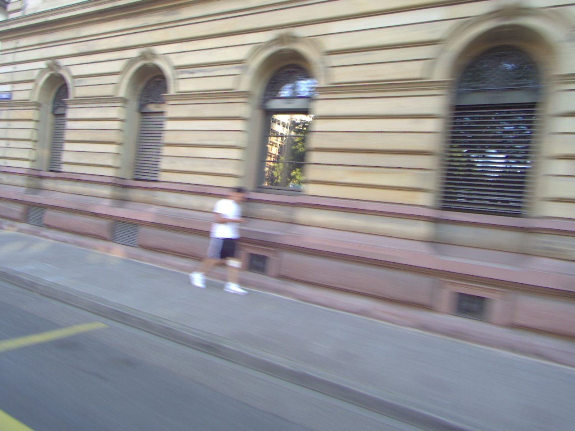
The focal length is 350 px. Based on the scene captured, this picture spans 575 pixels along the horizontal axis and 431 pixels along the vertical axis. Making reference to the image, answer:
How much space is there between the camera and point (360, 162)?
5868 mm

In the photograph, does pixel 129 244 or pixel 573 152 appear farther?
pixel 129 244

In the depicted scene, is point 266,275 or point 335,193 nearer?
point 335,193

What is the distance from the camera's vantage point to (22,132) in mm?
9757

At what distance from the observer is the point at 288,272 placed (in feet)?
19.8

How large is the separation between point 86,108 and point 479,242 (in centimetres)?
913

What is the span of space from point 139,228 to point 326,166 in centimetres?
438

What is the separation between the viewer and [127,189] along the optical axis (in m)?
8.47

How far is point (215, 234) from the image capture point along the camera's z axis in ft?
19.1

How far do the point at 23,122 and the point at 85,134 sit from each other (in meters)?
2.88

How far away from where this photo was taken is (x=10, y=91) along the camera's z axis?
33.5ft

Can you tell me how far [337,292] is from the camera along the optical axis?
582 cm

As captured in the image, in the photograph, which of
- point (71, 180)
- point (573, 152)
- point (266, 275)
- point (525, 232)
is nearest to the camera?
point (573, 152)

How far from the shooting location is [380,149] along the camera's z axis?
18.8ft

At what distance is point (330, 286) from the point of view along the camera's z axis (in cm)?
575

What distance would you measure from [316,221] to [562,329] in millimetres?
3523

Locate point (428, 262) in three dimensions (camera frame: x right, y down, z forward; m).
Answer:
(2.01, 0.65, 5.14)

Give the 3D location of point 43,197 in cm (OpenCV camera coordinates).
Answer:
(-677, -48, 957)

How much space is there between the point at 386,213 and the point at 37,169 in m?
9.73

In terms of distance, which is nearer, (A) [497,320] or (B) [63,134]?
(A) [497,320]

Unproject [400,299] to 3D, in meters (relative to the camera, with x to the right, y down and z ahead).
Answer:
(1.68, 1.21, 5.32)

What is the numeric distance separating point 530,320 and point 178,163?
21.3ft

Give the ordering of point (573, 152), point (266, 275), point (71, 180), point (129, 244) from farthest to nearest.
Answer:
point (71, 180), point (129, 244), point (266, 275), point (573, 152)
